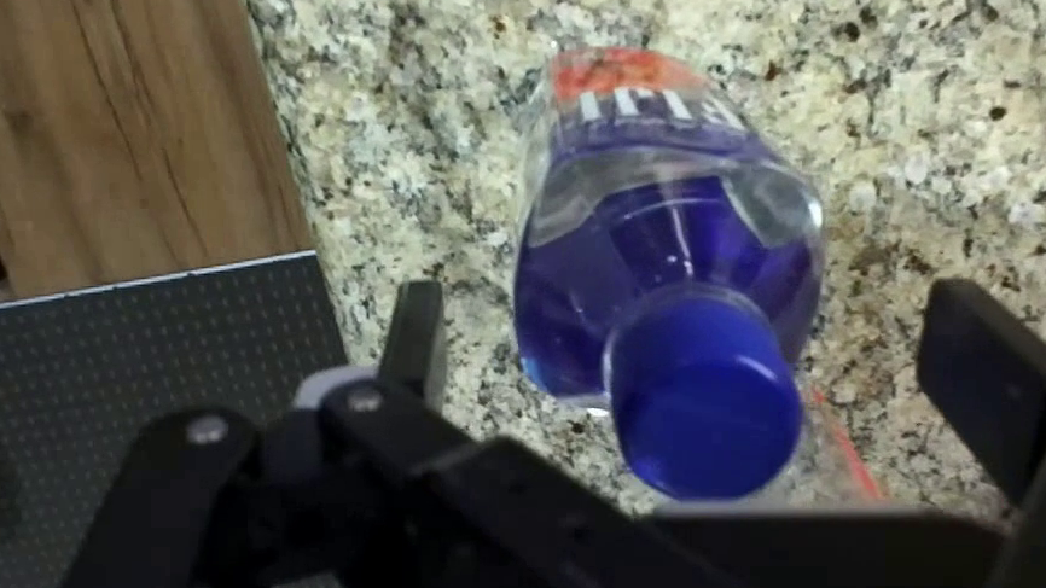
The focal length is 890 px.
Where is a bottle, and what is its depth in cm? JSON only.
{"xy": [670, 248], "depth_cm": 16.7}
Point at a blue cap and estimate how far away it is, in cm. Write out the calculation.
Location: (703, 389)
Edge pixels: (614, 414), (793, 381)
Span in the image = sqrt((793 - 614)**2 + (414 - 381)**2) = 182 px
Real span ~ 2.9 cm
Distance from the camera = focal length * real span / span in the image = 890 * 2.9 / 182 = 14.2 cm
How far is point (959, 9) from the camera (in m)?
0.290
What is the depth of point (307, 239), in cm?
123.9
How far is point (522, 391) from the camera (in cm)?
34.5
